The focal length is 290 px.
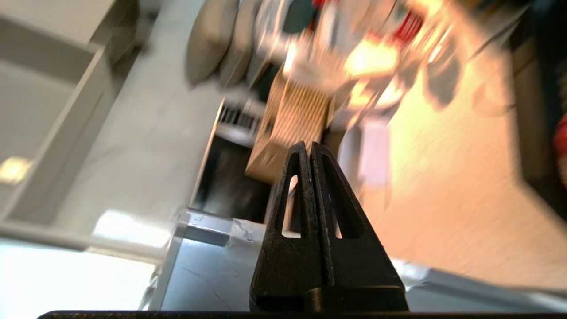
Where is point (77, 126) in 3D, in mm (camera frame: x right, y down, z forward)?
(-726, -119, 1011)

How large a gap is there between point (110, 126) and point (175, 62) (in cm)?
46.3

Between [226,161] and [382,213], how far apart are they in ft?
2.052

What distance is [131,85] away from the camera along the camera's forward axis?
135.3 cm

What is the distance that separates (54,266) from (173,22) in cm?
136.6

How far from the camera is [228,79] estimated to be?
1.526 m

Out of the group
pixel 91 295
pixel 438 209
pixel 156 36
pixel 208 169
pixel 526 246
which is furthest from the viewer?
pixel 156 36

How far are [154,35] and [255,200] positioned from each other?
1.070m

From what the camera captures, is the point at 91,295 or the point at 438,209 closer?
the point at 438,209

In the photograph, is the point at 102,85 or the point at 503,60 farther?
the point at 102,85

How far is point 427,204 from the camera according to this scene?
43.2 centimetres

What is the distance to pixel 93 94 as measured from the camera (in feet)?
3.445

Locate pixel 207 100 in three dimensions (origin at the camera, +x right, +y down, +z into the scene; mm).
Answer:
(-391, -309, 1488)

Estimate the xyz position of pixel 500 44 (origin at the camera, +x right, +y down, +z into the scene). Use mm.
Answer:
(303, -162, 396)

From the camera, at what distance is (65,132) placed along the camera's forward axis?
0.945m

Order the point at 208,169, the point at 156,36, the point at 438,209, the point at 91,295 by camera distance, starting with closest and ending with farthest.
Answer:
the point at 438,209
the point at 91,295
the point at 208,169
the point at 156,36

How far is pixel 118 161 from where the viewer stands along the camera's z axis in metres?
1.236

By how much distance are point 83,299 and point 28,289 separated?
0.096m

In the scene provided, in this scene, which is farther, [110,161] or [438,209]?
[110,161]

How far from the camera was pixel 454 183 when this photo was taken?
402 mm

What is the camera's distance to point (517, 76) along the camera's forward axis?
0.360 m

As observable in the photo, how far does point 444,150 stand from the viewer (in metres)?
0.436

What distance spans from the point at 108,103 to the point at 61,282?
87.6 cm
